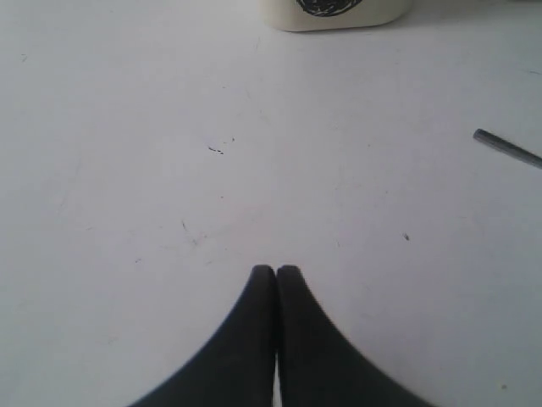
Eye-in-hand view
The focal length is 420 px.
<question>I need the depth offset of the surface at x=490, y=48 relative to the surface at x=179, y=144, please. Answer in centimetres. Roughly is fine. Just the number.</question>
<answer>5</answer>
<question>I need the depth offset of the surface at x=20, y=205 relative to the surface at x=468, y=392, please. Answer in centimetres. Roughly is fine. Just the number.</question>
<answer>10</answer>
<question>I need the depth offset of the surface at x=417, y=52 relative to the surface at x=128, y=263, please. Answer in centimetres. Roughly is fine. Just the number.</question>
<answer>13</answer>
